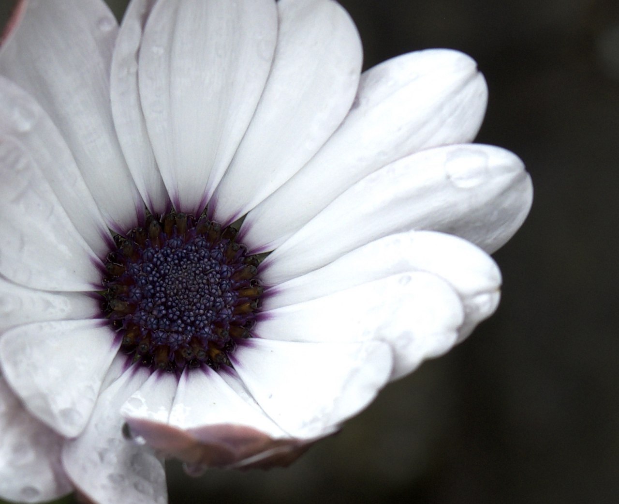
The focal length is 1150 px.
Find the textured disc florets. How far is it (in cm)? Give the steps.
Pixel: (181, 292)
Edge pixels: (128, 234), (232, 350)
Apparent size = √((232 − 128)² + (350 − 234)²) = 156 px
True size ≈ 1.3 cm
Distance = focal length × true size / apparent size = 1150 × 1.3 / 156 = 9.6 cm
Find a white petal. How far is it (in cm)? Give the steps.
Pixel: (415, 204)
Edge pixels: (264, 261), (526, 174)
Apparent size = √((526 − 264)² + (261 − 174)²) = 276 px
True size ≈ 2.1 cm
Distance = focal length × true size / apparent size = 1150 × 2.1 / 276 = 8.8 cm
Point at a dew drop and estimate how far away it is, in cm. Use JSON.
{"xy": [466, 168], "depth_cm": 8.7}
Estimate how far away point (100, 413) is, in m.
0.083
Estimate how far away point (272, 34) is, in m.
0.088
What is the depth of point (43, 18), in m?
0.081
